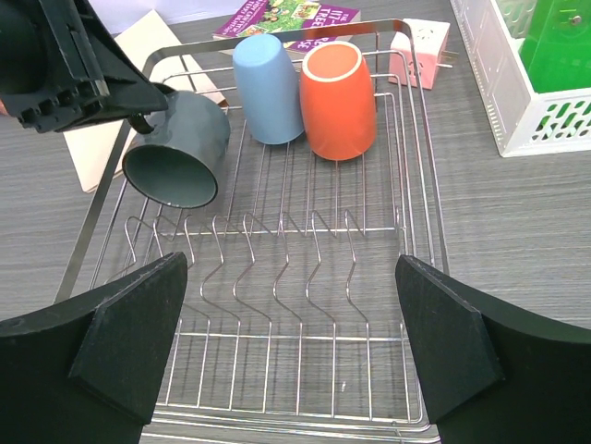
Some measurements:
From this camera angle, which side of the orange cup @ <337, 85> should you search to find the grey mug: left or right? Answer: left
For someone standing opposite the camera and facing it, is the light-blue cup @ <268, 79> to their left or right of the grey mug? Answer: left
